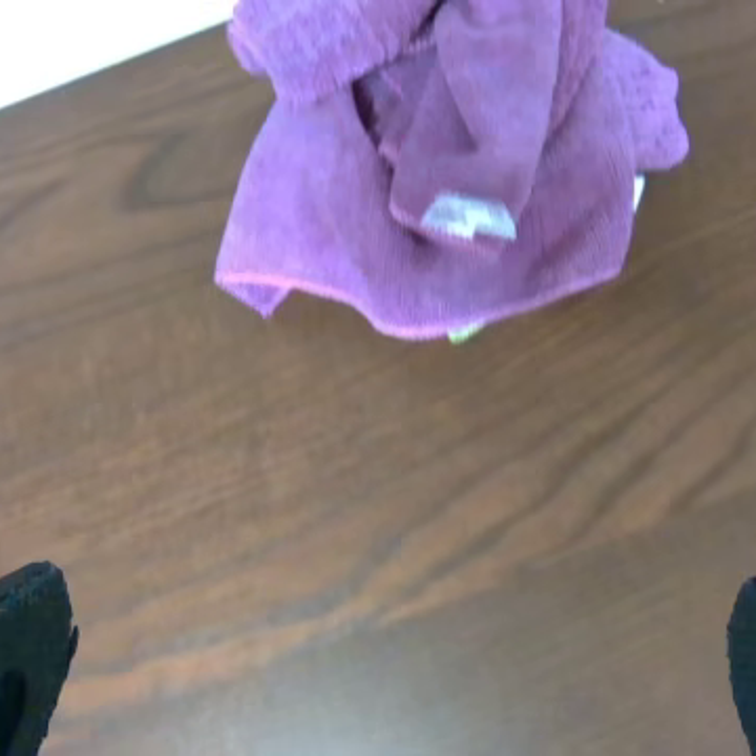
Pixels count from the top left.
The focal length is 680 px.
How much should the end effector move right or left, up or down, and forward or back to get to the cloth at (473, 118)? No need to be exact. -> Right: 3 centimeters, up: 5 centimeters, forward: 19 centimeters.
